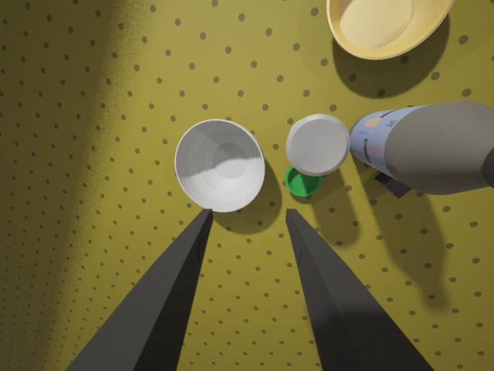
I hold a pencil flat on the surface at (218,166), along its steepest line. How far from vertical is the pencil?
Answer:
89 degrees
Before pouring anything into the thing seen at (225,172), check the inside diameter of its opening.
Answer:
124 millimetres
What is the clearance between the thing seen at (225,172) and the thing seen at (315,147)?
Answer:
34 millimetres
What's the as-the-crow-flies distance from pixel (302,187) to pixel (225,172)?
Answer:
124 millimetres
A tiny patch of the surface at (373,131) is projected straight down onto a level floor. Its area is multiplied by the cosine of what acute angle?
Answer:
90 degrees
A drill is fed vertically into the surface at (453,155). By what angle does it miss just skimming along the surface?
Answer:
26 degrees
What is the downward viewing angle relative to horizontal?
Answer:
70 degrees
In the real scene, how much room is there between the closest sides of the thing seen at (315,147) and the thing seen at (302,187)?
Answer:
6 millimetres
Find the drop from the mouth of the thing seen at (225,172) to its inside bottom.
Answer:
57 millimetres
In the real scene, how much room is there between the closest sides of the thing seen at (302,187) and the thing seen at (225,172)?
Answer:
34 millimetres
